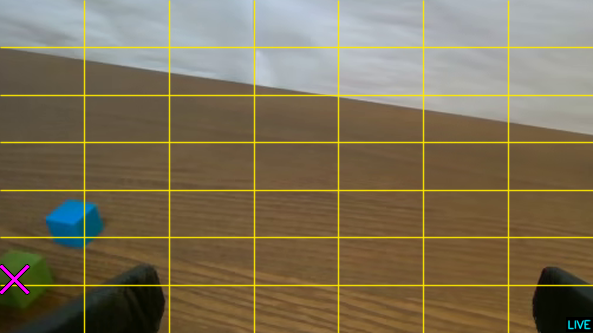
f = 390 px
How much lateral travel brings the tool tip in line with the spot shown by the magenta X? Roughly 8.8 inches to the left.
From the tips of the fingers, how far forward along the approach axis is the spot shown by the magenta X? 4.4 inches ahead.
